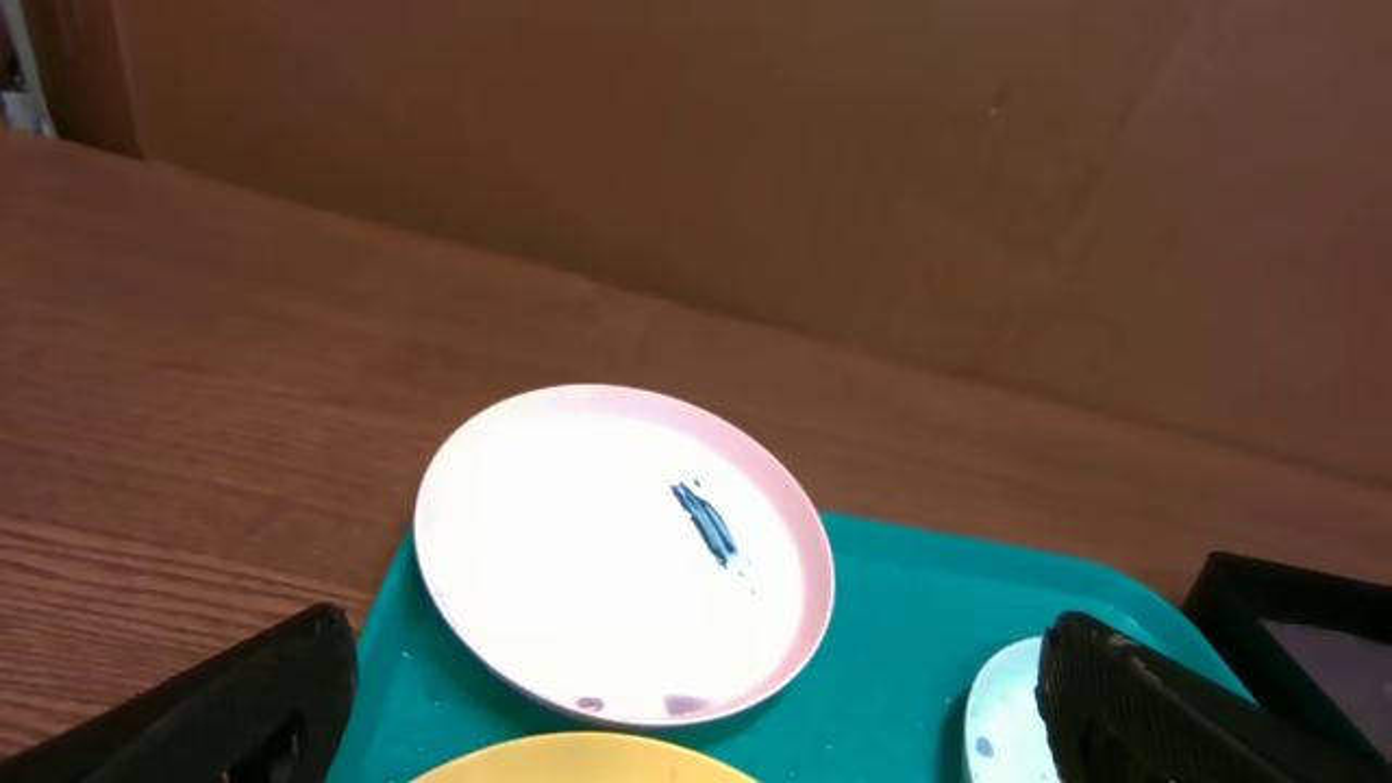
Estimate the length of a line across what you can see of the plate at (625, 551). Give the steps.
True size ≈ 17.9 cm
Opposite edges: (418, 555), (829, 555)
Size in the image = 829 − 418 = 411 px
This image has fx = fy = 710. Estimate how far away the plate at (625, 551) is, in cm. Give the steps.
Distance from the camera = focal length × true size / size in the image = 710 × 17.9 / 411 = 30.9 cm
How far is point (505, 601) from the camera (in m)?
0.282
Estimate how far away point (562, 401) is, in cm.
36.2
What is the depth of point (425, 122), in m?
0.561
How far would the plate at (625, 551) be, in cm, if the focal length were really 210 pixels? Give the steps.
Distance from the camera = focal length × true size / size in the image = 210 × 17.9 / 411 = 9.1 cm
